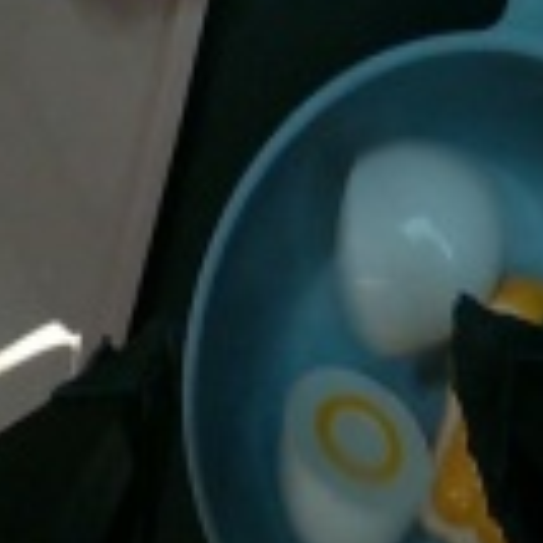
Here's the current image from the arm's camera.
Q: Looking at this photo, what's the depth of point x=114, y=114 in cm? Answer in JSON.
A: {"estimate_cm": 22.2}
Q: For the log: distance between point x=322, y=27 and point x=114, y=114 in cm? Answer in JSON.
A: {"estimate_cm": 6.0}
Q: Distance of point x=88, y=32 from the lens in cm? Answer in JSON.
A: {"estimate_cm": 21.9}
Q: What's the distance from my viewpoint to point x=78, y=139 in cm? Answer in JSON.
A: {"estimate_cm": 22.4}
